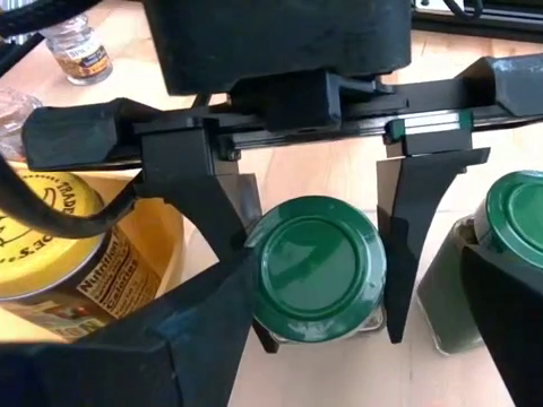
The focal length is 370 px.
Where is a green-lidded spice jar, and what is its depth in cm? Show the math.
Location: (317, 265)
Edges: (310, 196), (325, 340)
Apparent span = √((325 - 310)² + (340 - 196)²) = 145 px
Actual span ≈ 4.8 cm
Distance = focal length · actual span / apparent span = 370 · 4.8 / 145 = 12.2 cm
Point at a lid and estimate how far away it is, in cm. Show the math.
Location: (265, 283)
Edges: (309, 195), (325, 340)
Apparent span = √((325 - 309)² + (340 - 195)²) = 146 px
Actual span ≈ 4.8 cm
Distance = focal length · actual span / apparent span = 370 · 4.8 / 146 = 12.2 cm
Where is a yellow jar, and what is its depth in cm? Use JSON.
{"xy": [29, 260], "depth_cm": 12.2}
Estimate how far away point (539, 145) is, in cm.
31.7
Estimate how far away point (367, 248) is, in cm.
12.2
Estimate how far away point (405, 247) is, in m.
0.14
